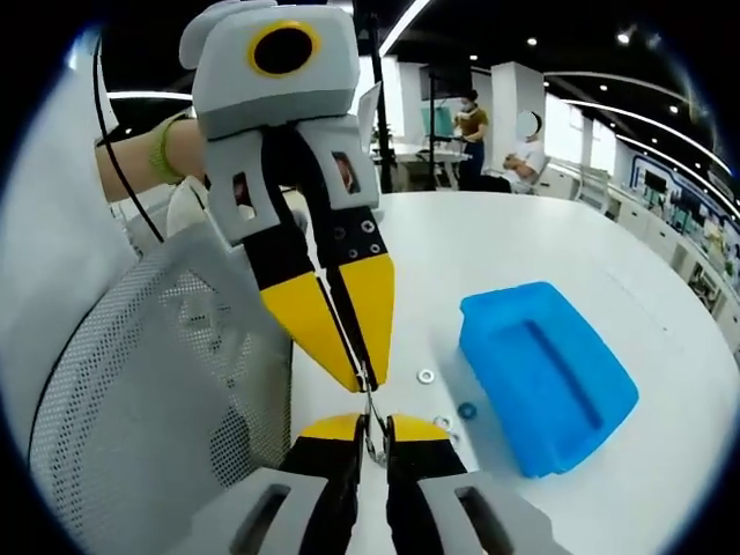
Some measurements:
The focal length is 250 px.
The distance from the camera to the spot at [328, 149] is ten centimetres.
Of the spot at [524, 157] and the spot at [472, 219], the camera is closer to the spot at [472, 219].
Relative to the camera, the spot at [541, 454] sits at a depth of eleven centimetres.
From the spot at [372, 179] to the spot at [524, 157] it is two hundred fifteen centimetres.
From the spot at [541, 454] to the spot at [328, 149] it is twenty-two centimetres.
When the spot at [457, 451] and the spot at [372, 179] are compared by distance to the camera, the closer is the spot at [372, 179].
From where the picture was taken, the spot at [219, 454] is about thirteen centimetres away.
